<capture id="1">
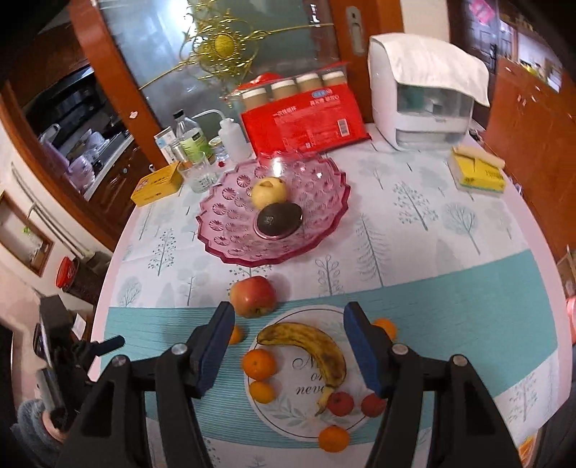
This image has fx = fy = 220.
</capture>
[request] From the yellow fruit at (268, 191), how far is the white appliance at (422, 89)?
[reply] Approximately 41.1 centimetres.
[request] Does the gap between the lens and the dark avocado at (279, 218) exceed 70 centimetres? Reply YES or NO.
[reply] NO.
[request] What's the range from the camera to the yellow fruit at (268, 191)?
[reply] Approximately 39.1 centimetres.
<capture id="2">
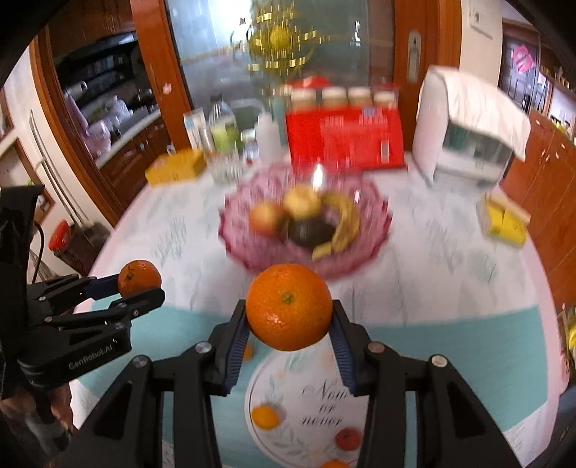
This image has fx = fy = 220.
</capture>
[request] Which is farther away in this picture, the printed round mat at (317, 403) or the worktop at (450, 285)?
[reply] The worktop.
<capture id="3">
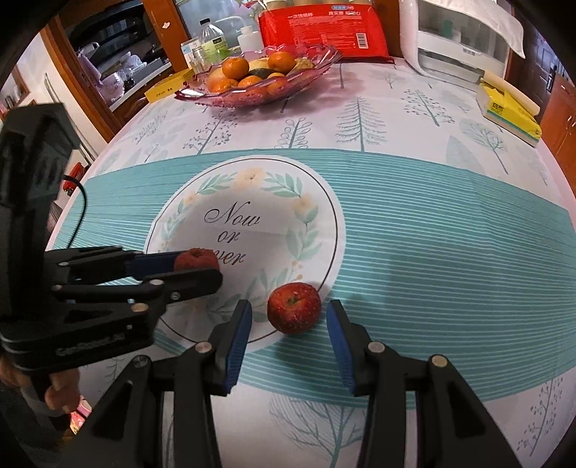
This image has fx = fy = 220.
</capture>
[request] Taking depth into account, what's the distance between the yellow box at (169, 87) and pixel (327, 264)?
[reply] Approximately 70.5 centimetres.
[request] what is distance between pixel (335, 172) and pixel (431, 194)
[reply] Approximately 9.7 centimetres.
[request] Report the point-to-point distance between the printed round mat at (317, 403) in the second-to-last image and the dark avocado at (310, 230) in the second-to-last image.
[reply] Approximately 25.0 centimetres.
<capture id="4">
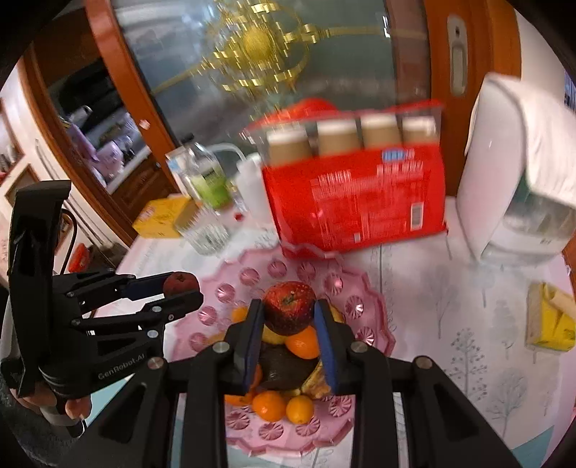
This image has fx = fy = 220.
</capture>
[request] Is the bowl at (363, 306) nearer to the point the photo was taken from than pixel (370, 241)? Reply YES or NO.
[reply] YES.
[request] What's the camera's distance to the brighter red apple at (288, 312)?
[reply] Approximately 11.8 centimetres.
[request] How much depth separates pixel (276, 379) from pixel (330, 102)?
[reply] Approximately 12.5 centimetres.
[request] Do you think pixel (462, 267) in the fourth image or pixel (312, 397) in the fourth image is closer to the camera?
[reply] Pixel (312, 397) in the fourth image.
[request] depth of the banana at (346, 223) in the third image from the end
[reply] Approximately 33.7 centimetres.
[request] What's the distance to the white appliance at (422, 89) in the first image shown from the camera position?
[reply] Approximately 32.0 centimetres.
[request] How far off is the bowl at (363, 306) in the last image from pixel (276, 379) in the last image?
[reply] Approximately 13.5 centimetres.
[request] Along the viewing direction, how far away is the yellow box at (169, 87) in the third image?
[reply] Approximately 46.2 centimetres.
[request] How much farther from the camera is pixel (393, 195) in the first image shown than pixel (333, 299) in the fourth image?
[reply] 11.5 centimetres.
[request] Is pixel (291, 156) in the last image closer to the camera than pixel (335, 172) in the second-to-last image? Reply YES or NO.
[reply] NO.
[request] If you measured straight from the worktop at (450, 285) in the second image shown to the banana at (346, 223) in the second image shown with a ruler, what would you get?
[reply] Approximately 21.8 centimetres.
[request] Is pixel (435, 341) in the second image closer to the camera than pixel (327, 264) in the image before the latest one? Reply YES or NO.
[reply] NO.
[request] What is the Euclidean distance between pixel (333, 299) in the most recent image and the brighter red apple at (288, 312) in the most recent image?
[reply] Approximately 18.0 centimetres.
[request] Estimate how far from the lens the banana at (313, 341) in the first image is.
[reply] Approximately 26.5 centimetres.
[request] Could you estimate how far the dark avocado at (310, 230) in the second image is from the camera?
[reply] Approximately 33.7 centimetres.
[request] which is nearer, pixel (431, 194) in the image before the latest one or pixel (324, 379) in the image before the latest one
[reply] Pixel (324, 379) in the image before the latest one.
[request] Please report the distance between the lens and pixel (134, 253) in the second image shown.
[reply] Approximately 41.2 centimetres.
